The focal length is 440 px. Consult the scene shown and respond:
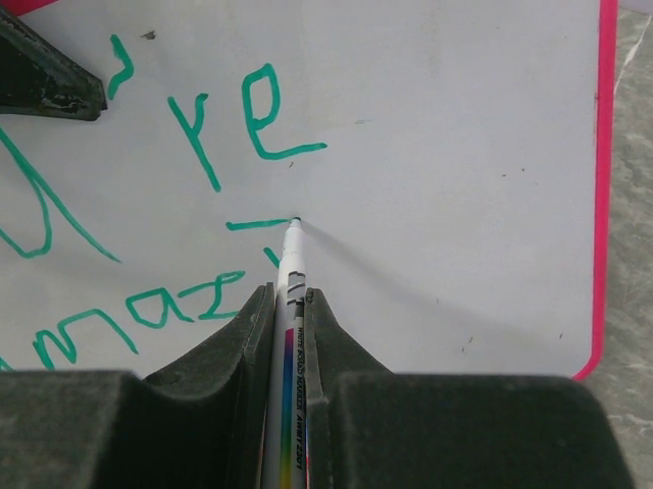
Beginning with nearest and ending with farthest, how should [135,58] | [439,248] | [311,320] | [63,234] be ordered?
[311,320] < [135,58] < [63,234] < [439,248]

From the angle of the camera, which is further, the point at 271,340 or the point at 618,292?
the point at 618,292

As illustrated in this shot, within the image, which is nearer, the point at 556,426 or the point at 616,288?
the point at 556,426

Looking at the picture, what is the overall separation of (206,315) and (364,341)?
8.5cm

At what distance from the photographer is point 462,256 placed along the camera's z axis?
0.216 meters

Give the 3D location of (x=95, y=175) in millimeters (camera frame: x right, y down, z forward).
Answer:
(-91, -27, 170)

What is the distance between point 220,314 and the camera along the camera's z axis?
216 mm

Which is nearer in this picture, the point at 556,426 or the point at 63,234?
the point at 556,426

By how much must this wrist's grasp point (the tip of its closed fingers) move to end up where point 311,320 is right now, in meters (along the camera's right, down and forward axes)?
(0.008, 0.001, -0.037)

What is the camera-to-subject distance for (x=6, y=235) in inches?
6.99

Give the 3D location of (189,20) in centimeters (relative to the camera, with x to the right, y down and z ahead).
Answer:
(-4.7, -7.7, 14.8)

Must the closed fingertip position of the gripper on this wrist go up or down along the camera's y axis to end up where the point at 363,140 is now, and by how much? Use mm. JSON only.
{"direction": "up", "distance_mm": 60}

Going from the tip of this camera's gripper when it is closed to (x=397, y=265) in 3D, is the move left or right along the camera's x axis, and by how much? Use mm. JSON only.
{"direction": "right", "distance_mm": 46}

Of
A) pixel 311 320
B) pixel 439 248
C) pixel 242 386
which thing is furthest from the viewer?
pixel 439 248

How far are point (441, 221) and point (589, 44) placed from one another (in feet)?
0.287

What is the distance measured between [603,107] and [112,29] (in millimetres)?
189

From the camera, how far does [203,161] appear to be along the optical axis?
0.174m

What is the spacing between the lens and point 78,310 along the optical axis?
203mm

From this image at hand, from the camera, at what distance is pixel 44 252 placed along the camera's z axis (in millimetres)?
184

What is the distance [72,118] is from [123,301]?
8.7 centimetres

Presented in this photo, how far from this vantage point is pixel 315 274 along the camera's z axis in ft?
0.692

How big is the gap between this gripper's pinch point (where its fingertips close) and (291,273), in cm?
0.9

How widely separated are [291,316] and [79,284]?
121 millimetres

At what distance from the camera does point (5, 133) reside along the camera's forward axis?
157 millimetres

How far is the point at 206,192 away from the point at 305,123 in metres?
0.049

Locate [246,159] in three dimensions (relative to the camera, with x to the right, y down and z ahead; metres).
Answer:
(-0.032, -0.034, 0.176)

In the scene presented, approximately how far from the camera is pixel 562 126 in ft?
0.609
